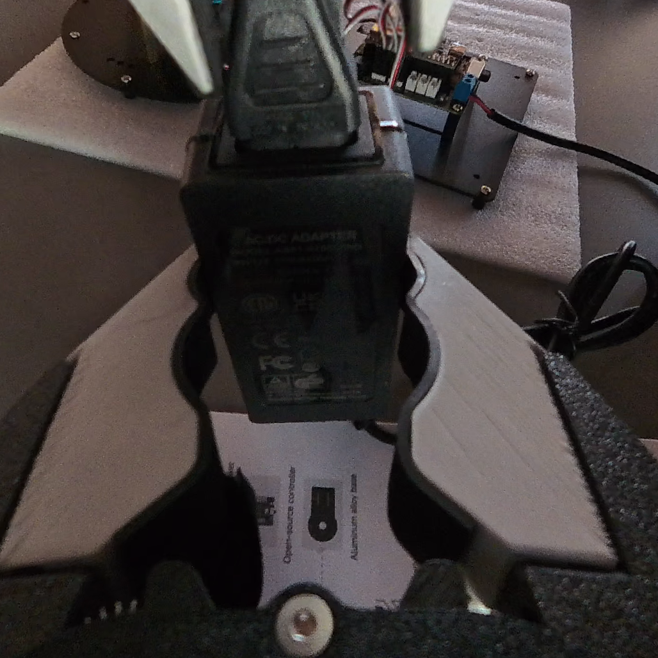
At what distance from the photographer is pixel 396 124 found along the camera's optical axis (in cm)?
10.5

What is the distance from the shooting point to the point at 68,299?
0.21 m

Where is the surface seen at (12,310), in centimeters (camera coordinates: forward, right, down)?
(20.1, -12.7, -1.0)

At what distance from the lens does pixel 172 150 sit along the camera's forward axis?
0.832 feet

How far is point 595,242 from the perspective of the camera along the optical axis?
25.6cm

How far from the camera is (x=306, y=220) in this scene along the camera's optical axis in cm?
10.3

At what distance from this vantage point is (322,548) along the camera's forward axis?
0.17 metres

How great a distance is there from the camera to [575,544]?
66 mm

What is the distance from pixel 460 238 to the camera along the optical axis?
243 millimetres

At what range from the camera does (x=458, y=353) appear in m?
0.09
